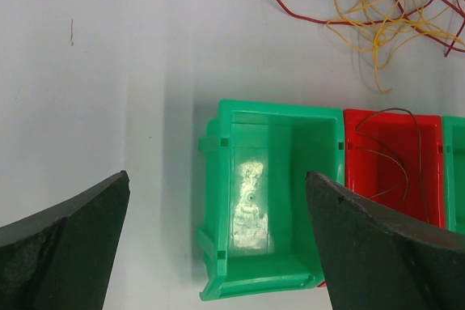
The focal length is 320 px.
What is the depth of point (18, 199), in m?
0.281
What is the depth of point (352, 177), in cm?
29.2
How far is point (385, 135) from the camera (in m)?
0.374
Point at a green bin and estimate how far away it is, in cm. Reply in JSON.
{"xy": [260, 146], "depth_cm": 34.8}
